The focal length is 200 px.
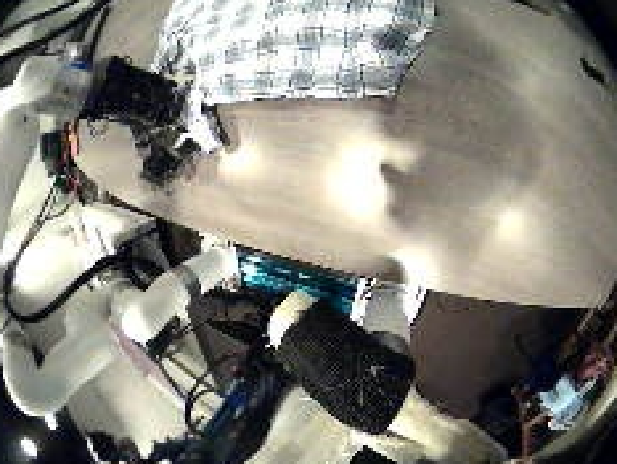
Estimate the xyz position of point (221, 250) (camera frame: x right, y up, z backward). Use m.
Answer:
(-0.236, -0.049, -0.509)

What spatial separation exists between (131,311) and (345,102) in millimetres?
497

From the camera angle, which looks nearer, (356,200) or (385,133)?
(385,133)

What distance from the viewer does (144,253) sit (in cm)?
127.1

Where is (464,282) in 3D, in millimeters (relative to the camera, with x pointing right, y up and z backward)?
(242, -73, -257)

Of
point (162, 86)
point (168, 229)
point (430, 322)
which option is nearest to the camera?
point (162, 86)

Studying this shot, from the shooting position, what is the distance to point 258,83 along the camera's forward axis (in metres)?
0.244

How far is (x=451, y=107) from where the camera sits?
19.4 cm

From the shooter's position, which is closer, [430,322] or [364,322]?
[364,322]

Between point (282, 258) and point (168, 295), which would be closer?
point (168, 295)

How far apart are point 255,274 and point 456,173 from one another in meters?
0.493

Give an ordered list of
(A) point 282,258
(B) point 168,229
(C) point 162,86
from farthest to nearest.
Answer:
(B) point 168,229, (A) point 282,258, (C) point 162,86

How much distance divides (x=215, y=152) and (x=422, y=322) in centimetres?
139.7

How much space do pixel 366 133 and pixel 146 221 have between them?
6.452ft

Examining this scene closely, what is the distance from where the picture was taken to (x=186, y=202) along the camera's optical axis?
1.337 ft

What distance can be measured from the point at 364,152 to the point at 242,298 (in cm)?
51.9

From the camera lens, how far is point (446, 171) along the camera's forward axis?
0.735 feet

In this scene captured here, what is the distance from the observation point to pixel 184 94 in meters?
0.268

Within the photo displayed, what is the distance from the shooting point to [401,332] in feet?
0.970

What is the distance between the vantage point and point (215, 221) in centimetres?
39.2

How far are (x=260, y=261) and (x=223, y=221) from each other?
0.164m

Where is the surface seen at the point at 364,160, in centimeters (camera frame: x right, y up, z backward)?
(7.5, 9.6, -25.8)

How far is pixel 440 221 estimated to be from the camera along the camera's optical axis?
246 mm
